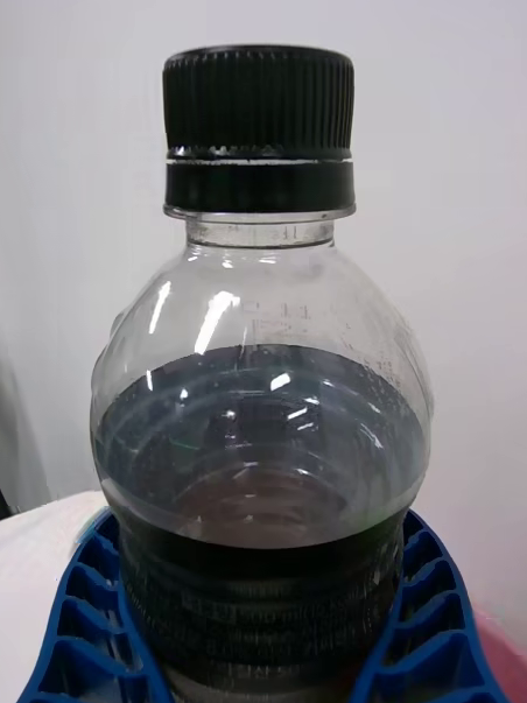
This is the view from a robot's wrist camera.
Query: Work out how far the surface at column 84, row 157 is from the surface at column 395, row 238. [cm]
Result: Around 47.9 cm.
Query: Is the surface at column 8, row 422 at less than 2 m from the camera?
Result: yes
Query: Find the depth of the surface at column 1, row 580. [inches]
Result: Somewhere near 23.3 in.
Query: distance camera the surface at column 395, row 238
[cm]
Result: That's 30.3 cm.
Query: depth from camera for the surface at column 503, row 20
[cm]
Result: 23.2 cm or so.
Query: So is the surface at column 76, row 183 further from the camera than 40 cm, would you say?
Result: yes
